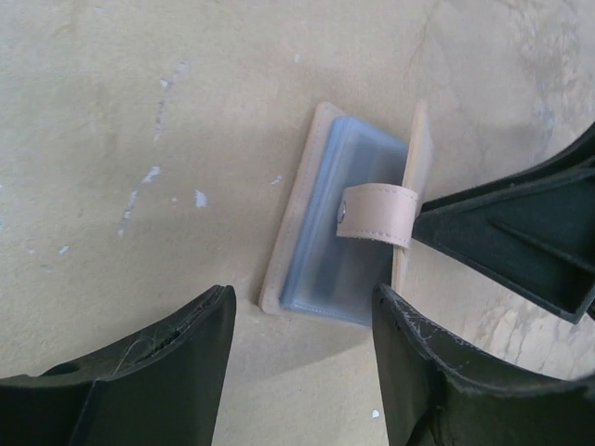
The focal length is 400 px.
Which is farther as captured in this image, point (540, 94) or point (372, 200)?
point (540, 94)

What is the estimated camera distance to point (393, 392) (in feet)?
0.34

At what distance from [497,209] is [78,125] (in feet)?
0.57

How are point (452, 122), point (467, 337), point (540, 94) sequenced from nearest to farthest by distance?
point (452, 122) → point (467, 337) → point (540, 94)

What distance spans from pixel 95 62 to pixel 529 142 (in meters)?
0.29

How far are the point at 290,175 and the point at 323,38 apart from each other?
6.9cm

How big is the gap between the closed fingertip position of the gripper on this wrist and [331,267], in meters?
0.06

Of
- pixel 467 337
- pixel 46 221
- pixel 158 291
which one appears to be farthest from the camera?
pixel 467 337

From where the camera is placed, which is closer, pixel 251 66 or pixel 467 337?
pixel 251 66

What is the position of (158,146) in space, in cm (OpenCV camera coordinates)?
(-5.5, -3.0, 16.2)

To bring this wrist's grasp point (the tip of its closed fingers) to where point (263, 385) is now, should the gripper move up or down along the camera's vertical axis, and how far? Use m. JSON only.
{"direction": "down", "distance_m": 0.052}

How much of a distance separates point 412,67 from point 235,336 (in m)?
0.17

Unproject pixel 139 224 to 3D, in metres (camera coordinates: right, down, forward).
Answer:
(-0.062, 0.001, 0.161)

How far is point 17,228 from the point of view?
5.56 inches

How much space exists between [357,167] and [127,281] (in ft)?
0.39

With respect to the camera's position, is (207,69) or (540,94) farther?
(540,94)

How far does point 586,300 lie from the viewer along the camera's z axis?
6.14 inches

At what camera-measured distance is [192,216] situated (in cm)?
17.1

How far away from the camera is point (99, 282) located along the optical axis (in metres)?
0.15

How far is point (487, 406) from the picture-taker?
47 mm

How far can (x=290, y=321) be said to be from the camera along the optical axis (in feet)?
0.65

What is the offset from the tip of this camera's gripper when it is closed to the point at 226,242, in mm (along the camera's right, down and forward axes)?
(-33, -18, 31)

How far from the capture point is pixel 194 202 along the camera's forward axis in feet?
0.56

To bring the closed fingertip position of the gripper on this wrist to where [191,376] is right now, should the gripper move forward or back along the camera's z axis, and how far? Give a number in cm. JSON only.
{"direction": "back", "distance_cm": 5.0}

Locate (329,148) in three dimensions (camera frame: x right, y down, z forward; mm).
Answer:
(16, -37, 200)

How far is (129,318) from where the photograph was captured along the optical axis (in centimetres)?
16.2

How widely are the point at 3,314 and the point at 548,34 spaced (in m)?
0.38
